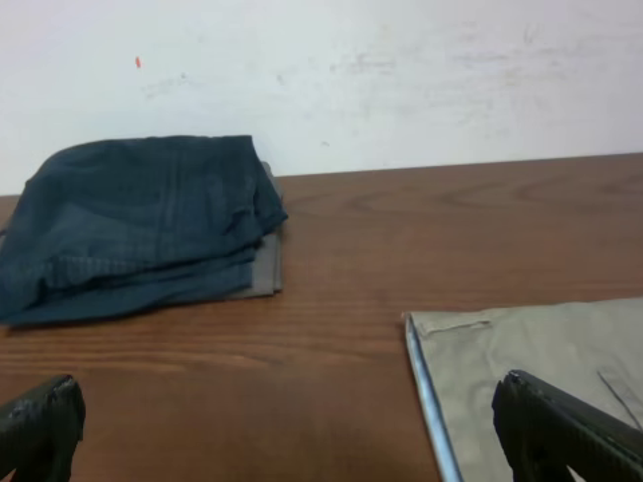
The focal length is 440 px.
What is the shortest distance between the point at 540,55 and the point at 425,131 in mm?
156

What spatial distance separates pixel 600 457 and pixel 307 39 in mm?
522

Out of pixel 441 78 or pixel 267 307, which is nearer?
pixel 267 307

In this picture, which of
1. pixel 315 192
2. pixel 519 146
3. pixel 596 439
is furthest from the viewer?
pixel 519 146

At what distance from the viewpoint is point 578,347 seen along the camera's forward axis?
328 mm

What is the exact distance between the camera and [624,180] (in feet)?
1.82

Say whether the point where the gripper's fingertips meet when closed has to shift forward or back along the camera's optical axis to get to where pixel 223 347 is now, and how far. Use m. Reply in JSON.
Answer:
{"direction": "forward", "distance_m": 0.243}

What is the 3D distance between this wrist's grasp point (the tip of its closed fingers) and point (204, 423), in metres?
0.21

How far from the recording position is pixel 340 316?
0.36 m

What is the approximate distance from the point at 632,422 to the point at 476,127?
0.40 metres

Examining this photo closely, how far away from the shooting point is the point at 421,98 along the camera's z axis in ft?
1.83

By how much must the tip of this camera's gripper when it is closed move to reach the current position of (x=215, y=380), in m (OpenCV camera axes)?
(-0.069, 0.067, 0.214)

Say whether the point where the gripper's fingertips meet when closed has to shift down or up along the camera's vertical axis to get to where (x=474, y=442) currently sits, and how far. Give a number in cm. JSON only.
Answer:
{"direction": "down", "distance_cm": 8.6}

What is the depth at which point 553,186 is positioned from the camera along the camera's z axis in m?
0.55

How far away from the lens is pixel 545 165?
0.60 meters

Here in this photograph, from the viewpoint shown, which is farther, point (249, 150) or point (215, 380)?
point (249, 150)

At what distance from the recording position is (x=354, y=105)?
557 mm

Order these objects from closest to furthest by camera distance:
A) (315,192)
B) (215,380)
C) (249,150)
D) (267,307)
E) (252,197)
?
(215,380), (267,307), (252,197), (249,150), (315,192)

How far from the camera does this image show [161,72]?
51.7 centimetres

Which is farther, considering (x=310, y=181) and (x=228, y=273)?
(x=310, y=181)

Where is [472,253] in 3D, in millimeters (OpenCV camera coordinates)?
(145, 12, 435)

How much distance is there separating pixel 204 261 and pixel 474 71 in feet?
1.32

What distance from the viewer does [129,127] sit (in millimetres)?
551

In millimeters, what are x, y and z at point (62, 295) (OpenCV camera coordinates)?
(-223, 47, 356)

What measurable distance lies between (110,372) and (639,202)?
564 millimetres

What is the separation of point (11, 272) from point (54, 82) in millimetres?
296

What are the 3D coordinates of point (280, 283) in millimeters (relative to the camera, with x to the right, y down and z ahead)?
(-38, 39, 396)
